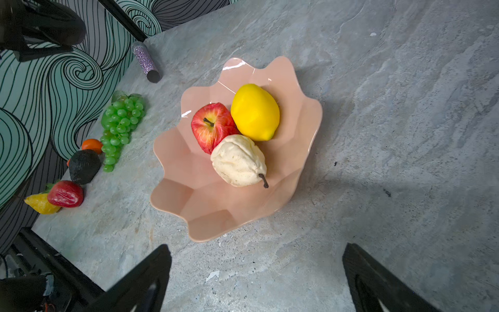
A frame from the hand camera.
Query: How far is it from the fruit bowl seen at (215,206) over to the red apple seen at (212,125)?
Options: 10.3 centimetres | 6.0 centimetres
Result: 10.3 centimetres
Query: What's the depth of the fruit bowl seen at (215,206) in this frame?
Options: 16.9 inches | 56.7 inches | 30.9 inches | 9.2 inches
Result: 9.2 inches
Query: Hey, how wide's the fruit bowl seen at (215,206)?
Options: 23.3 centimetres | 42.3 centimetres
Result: 23.3 centimetres
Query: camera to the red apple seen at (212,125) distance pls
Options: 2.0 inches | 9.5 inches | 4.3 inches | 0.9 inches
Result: 9.5 inches
